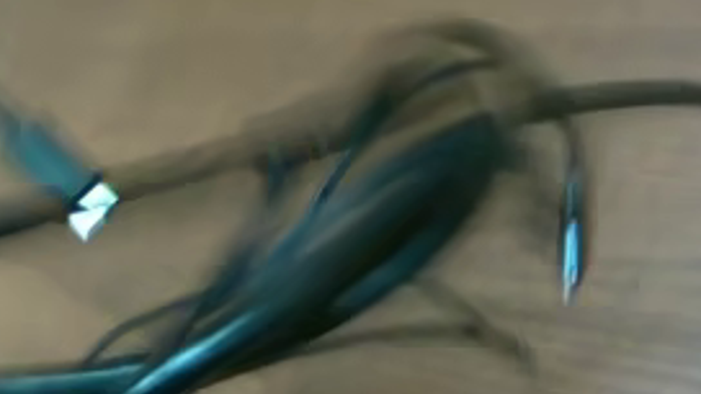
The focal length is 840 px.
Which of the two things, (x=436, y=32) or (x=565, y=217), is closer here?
(x=565, y=217)

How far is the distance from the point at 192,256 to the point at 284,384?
0.373ft

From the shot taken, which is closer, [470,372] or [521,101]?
[470,372]

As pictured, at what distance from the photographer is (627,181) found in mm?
379

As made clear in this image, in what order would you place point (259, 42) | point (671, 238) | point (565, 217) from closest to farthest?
point (671, 238)
point (565, 217)
point (259, 42)

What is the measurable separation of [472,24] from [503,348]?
175 mm

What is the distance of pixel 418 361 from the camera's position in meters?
0.40

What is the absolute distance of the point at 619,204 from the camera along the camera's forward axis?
376 millimetres

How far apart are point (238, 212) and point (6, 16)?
0.46 m

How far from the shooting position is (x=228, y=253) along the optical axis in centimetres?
48.8

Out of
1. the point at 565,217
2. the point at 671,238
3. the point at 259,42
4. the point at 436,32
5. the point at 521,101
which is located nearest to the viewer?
the point at 671,238

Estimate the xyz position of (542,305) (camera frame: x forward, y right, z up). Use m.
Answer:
(0.376, 0.077, -0.045)

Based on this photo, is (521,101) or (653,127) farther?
(521,101)

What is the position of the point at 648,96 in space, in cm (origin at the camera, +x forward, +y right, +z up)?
(38.8, 12.4, 4.4)

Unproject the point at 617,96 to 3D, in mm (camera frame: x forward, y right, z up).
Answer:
(397, 114, 45)

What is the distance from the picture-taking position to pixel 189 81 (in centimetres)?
57.8

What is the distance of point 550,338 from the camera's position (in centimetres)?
36.9

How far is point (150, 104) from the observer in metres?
0.59

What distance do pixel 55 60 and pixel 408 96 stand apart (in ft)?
1.24

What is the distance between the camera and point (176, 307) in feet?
1.62

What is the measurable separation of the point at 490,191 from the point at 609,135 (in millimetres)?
56

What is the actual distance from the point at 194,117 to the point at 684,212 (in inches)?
12.22

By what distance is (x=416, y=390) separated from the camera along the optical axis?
391 mm
